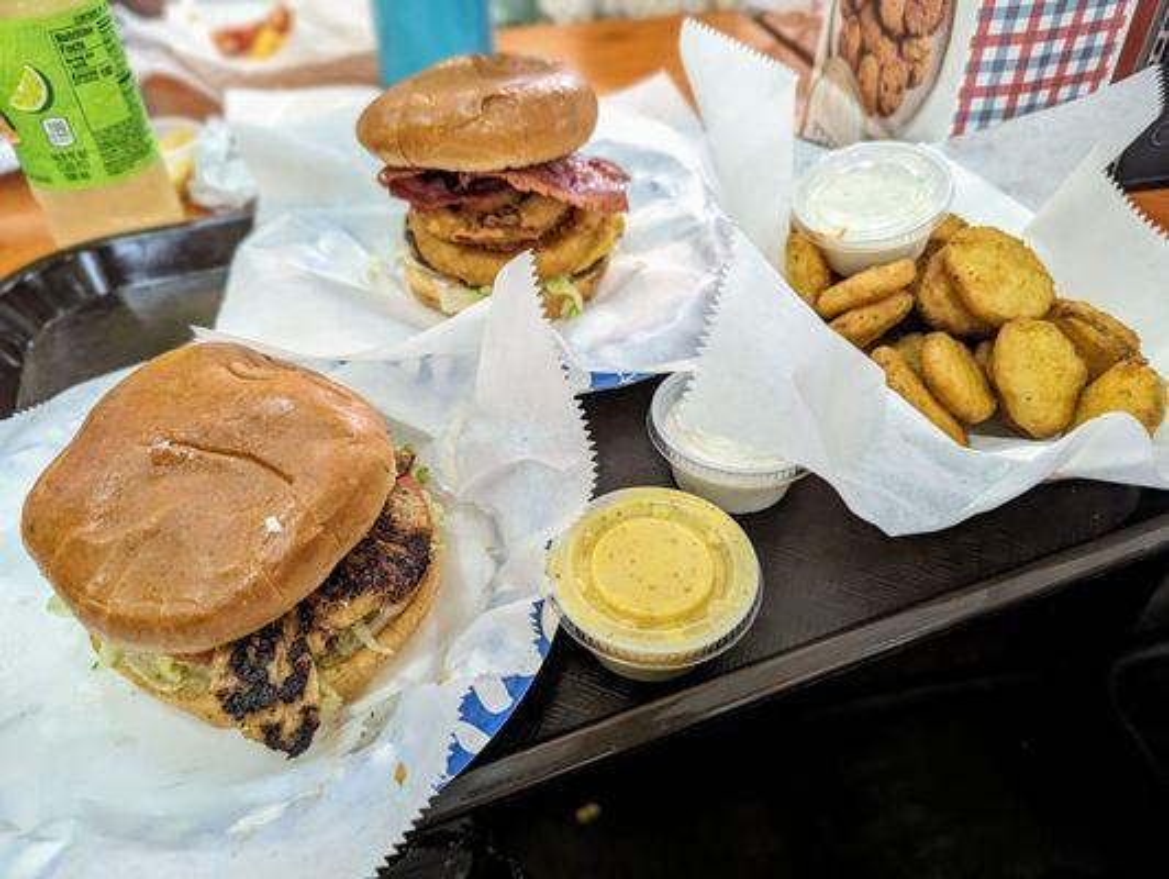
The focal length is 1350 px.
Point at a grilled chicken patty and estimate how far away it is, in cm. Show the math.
Location: (317, 625)
Edges: (238, 724), (427, 504)
Apparent size = √((427 - 238)² + (724 - 504)²) = 290 px
Actual size ≈ 8.7 cm
Depth = focal length · actual size / apparent size = 1350 · 8.7 / 290 = 40.5 cm
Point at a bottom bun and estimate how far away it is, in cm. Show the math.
Location: (332, 677)
Edges: (152, 695), (429, 607)
Apparent size = √((429 - 152)² + (695 - 607)²) = 291 px
Actual size ≈ 9.0 cm
Depth = focal length · actual size / apparent size = 1350 · 9.0 / 291 = 41.8 cm
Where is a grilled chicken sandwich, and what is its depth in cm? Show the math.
Location: (238, 539)
Edges: (80, 429), (392, 649)
Apparent size = √((392 - 80)² + (649 - 429)²) = 382 px
Actual size ≈ 11.4 cm
Depth = focal length · actual size / apparent size = 1350 · 11.4 / 382 = 40.3 cm
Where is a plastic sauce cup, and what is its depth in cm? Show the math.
Location: (655, 581)
Edges: (548, 572), (761, 592)
Apparent size = √((761 - 548)² + (592 - 572)²) = 214 px
Actual size ≈ 6.8 cm
Depth = focal length · actual size / apparent size = 1350 · 6.8 / 214 = 42.9 cm
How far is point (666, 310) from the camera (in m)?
0.55
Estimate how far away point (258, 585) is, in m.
0.39
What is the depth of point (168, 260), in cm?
62.0
